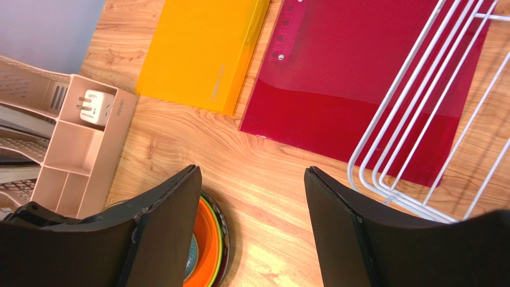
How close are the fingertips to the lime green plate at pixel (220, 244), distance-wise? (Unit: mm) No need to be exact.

205 mm

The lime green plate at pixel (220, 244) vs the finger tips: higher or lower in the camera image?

Lower

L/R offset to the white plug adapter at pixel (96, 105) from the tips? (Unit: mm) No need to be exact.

Left 268 mm

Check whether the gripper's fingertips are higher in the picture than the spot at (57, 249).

Yes

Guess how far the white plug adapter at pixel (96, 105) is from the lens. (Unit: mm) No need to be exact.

439 mm

